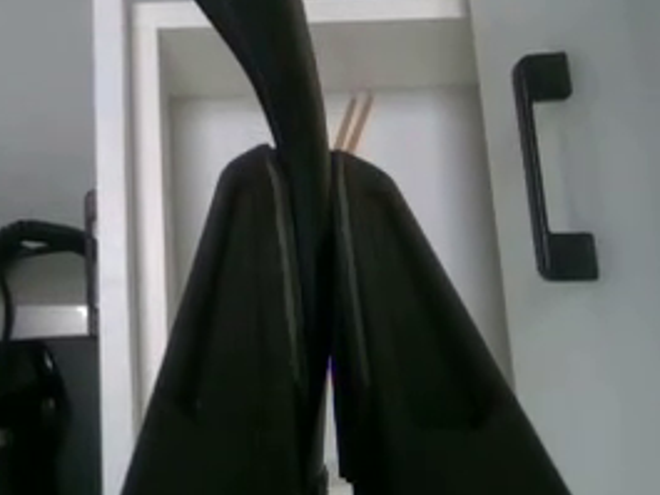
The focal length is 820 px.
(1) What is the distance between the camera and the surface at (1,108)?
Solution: ~1.014 m
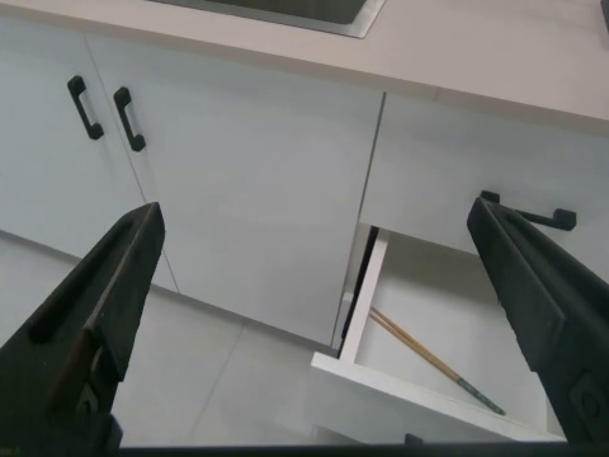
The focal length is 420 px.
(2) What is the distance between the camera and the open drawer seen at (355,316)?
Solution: ~0.562 m
